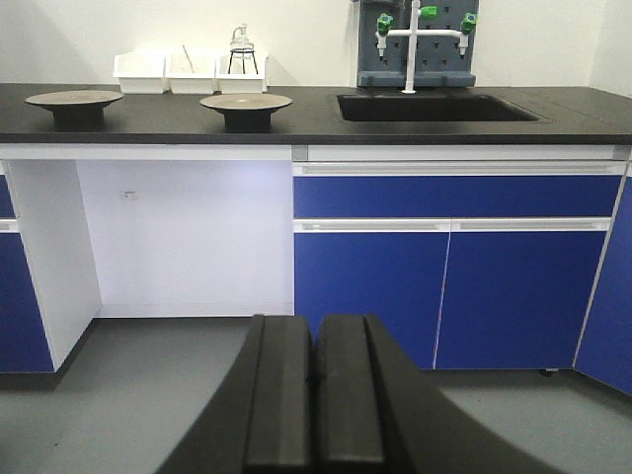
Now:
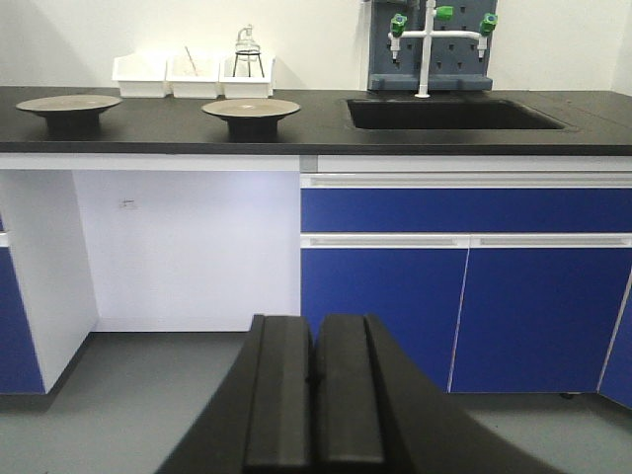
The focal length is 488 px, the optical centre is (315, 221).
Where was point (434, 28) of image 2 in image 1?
[419, 27]
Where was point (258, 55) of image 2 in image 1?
[252, 53]
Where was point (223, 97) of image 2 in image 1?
[219, 92]
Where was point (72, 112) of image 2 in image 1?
[79, 105]
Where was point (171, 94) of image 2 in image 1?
[169, 90]
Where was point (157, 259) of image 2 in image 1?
[157, 248]
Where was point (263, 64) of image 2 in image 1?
[257, 62]
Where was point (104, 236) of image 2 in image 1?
[106, 226]
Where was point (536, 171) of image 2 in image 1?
[511, 159]
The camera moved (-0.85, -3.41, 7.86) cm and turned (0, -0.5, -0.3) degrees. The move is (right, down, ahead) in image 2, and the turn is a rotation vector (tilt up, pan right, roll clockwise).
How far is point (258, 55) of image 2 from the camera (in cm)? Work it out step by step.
Same point in image 1: (252, 53)
Lens distortion: small
Corrected for the turn = (252, 53) rotated by (0, 0.5, 0.3) degrees = (257, 53)
Disparity in y = 53 − 55 = -2 px, too small to triangulate
Estimated depth ≈ 153.9 cm
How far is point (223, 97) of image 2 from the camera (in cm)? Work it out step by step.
Same point in image 1: (219, 92)
Lens distortion: small
Corrected for the turn = (219, 92) rotated by (0, 0.5, 0.3) degrees = (224, 92)
Disparity in y = 92 − 97 = -5 px, too small to triangulate
Estimated depth ≈ 152.2 cm
